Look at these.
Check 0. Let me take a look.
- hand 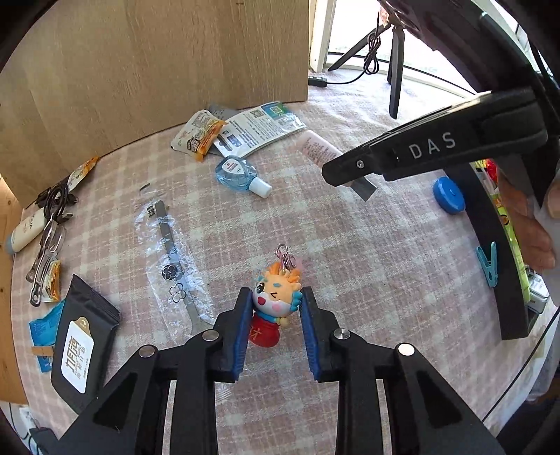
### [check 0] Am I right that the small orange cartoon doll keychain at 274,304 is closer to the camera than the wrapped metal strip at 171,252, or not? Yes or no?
yes

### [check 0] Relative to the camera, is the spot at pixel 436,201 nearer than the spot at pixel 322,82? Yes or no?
yes

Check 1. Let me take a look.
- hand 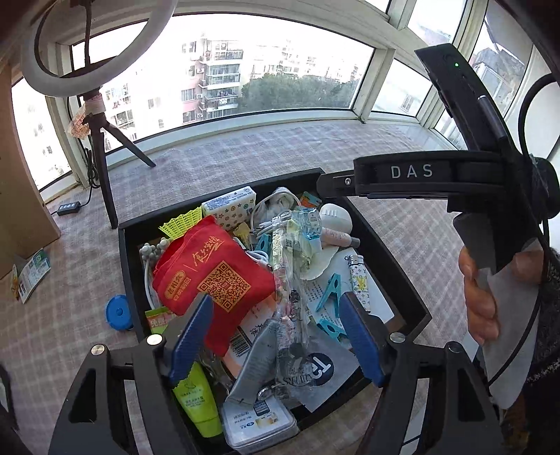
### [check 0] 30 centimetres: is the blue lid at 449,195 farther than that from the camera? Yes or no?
no

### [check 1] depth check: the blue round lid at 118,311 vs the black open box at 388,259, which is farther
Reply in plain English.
The black open box is deeper.

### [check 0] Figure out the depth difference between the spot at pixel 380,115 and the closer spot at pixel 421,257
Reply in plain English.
That's about 8.7 centimetres.

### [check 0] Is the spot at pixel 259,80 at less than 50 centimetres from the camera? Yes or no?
yes

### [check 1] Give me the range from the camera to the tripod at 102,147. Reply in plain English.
I'd estimate 22.1 centimetres.

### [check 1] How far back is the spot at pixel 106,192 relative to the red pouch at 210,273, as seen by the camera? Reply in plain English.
About 7.1 centimetres further away.

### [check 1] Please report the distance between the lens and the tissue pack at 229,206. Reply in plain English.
The camera is 27.8 centimetres from the tissue pack at 229,206.

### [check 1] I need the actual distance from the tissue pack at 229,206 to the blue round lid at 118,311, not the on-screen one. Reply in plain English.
About 20.6 centimetres, straight-line.

